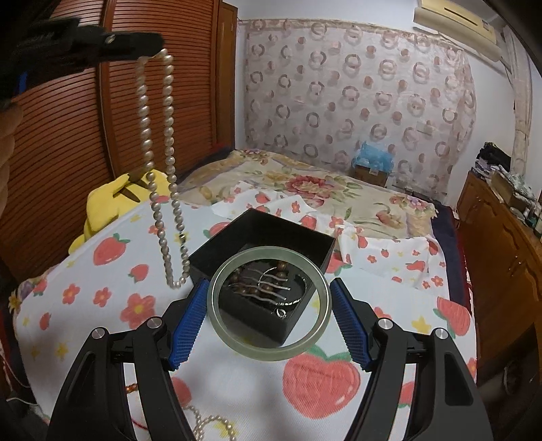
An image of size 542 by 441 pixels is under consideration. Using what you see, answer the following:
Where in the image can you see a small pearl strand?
(230, 428)

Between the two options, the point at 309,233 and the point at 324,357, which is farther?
the point at 309,233

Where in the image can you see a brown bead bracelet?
(267, 288)

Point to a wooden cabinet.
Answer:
(501, 244)

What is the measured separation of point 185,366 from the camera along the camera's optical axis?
168 millimetres

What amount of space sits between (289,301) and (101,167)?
37.43 inches

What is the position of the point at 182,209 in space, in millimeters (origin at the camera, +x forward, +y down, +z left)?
(396, -40, 177)

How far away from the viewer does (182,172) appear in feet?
3.576

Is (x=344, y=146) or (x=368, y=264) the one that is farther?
(x=344, y=146)

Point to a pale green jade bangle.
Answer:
(216,301)

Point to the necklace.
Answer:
(159, 169)

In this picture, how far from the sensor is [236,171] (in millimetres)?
1135

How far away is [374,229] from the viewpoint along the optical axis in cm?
82.8

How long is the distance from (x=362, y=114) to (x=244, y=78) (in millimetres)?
1267

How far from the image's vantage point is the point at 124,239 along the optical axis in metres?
0.320

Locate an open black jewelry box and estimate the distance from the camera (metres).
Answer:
(265, 271), 0.267 metres

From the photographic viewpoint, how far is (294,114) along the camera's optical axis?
1.829 m

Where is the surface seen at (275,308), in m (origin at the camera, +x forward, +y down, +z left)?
(0.223, 0.089, -0.006)

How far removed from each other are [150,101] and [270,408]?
112.0 cm

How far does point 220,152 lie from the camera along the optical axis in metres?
1.266

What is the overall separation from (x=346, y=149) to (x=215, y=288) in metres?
2.011

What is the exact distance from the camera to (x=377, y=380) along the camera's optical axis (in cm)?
4.3

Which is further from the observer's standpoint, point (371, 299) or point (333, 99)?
point (333, 99)
